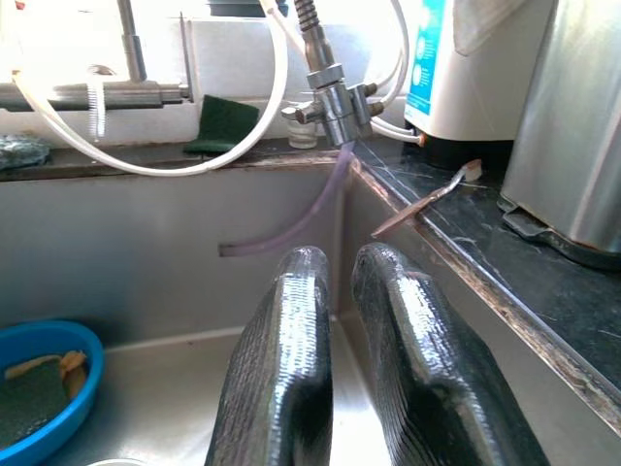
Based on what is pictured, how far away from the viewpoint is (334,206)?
1.385 ft

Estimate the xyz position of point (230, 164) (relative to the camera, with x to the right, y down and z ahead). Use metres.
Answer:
(-0.083, -0.066, 0.388)

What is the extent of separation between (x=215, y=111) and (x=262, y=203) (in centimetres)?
10.9

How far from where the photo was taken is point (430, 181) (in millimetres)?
332

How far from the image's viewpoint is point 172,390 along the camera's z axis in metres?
0.406

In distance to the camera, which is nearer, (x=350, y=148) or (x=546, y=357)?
(x=546, y=357)

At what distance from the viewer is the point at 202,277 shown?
0.437 meters

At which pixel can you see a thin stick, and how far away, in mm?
(427, 199), 288 mm

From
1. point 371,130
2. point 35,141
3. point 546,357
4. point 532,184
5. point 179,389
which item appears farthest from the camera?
point 179,389

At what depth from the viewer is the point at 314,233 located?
440mm

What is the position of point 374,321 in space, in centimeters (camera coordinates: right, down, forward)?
(1.3, 1.9, 8.1)

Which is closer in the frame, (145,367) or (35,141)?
(35,141)

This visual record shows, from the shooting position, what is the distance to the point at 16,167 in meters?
0.346

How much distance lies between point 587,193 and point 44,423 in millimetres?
464

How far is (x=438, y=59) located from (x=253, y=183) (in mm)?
209

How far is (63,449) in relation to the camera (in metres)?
0.347

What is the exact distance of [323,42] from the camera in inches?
9.76

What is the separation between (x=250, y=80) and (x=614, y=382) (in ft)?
1.259
